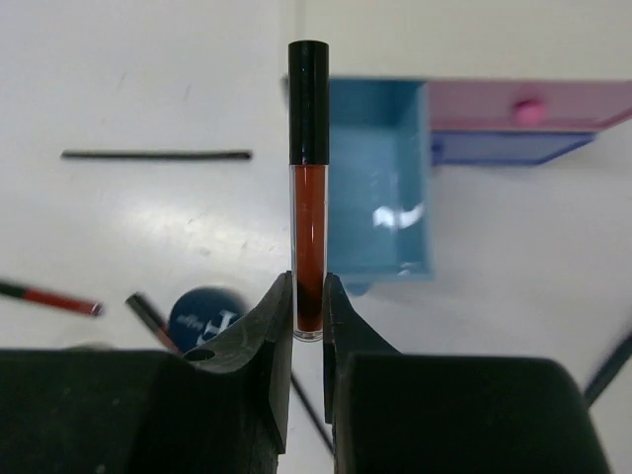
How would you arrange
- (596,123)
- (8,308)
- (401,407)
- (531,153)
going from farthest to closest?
(8,308) > (531,153) > (596,123) > (401,407)

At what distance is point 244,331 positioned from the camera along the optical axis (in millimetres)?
90

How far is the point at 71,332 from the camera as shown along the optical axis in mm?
349

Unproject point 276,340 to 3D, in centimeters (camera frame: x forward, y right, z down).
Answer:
(8.5, -1.1, 2.3)

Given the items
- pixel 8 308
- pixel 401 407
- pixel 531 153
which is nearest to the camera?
pixel 401 407

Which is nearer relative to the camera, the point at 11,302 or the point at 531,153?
the point at 531,153

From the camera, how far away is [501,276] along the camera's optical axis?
359 millimetres

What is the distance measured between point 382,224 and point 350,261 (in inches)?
1.33

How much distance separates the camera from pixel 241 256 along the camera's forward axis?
1.174 ft

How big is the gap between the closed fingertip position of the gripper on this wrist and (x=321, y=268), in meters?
0.013

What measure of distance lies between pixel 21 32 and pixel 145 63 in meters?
0.126

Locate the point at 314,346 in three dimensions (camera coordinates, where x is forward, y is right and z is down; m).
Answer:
(0.081, -0.002, 0.023)

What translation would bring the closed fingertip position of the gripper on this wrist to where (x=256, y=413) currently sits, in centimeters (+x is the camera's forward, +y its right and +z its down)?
(-9.7, -0.3, 0.5)

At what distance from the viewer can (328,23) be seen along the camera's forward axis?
0.694ft

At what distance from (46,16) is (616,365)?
2.081ft

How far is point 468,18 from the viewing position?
0.212m

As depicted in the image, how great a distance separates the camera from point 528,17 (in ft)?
0.696

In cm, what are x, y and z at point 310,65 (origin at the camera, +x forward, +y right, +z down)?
(12.2, -0.4, -5.3)

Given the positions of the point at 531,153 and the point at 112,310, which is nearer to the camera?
the point at 531,153

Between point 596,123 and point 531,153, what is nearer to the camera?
point 596,123

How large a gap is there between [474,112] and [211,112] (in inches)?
9.55

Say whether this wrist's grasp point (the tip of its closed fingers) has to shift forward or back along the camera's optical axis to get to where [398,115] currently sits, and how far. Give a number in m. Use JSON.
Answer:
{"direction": "forward", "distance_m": 0.100}

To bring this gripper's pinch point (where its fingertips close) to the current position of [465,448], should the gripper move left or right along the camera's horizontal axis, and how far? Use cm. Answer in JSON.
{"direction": "right", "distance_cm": 1.7}

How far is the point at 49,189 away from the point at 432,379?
428mm

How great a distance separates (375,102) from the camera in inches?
9.55

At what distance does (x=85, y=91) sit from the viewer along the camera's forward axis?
371 mm

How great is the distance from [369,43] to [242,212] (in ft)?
0.658
